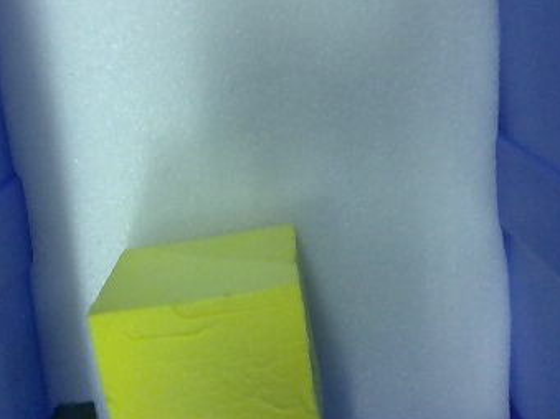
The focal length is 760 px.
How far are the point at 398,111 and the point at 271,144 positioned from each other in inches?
1.79

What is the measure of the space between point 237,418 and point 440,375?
0.313 ft

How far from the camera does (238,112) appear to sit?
10.38 inches

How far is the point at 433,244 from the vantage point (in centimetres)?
27.5

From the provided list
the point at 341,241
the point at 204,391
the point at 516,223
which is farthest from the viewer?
the point at 341,241

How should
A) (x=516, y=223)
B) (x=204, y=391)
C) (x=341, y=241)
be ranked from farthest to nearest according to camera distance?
1. (x=341, y=241)
2. (x=516, y=223)
3. (x=204, y=391)

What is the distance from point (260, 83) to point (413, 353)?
114mm

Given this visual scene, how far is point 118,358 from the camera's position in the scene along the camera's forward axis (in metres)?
0.22

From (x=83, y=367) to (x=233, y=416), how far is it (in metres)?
0.09

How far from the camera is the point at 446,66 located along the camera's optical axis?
258mm

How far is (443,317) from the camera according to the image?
282 mm

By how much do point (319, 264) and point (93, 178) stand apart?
0.09 meters

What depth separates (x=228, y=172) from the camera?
26.9 cm

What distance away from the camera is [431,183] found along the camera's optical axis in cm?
26.9

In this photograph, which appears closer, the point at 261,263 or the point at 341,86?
the point at 261,263

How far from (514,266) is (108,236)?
143mm

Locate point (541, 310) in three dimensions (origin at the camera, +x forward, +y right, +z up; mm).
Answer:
(248, 83, -32)

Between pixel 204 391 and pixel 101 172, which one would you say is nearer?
pixel 204 391

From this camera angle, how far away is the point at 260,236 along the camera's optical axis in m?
0.27

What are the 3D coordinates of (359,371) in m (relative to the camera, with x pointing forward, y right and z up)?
(0.288, 0.029, -0.060)

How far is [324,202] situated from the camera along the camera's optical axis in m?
0.27

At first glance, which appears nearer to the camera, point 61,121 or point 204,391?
point 204,391

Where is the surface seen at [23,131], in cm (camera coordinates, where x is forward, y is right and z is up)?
(26.5, -9.0, 2.7)
